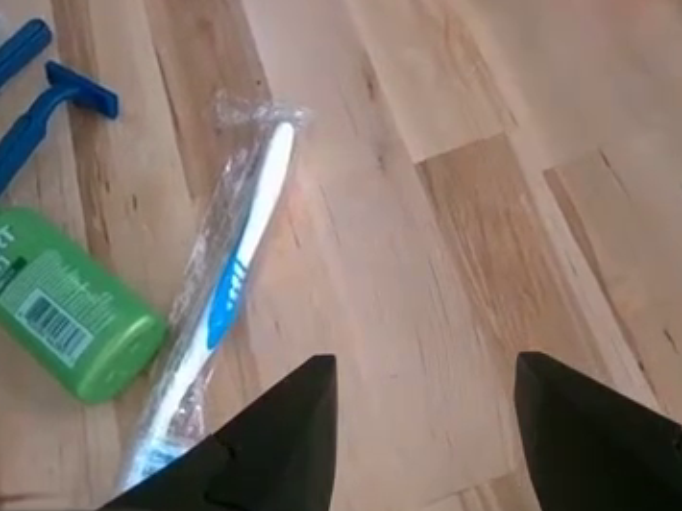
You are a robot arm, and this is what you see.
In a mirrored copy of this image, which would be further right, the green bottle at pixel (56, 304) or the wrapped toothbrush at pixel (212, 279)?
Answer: the green bottle
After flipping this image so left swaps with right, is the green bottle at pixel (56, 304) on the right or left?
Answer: right
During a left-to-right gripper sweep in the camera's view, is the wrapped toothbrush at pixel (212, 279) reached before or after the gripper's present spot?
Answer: before
